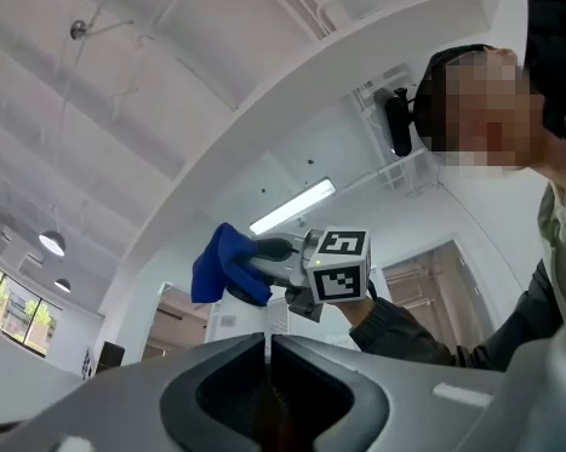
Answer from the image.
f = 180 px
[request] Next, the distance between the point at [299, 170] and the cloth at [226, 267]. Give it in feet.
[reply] 8.8 ft
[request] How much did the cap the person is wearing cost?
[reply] I can't tell what the cap cost from a photo.
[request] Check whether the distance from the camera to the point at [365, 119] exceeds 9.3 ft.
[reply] no
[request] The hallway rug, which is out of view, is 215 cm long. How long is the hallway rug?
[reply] The hallway rug is 215 cm long.
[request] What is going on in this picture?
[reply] Seen from low down in a bright white room, a person in a dark jacket and cap holds a gripper-like device with a cube of black-and-white markers on it, next to something blue.
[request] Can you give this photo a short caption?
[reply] Handheld gripper at work under a white ceiling
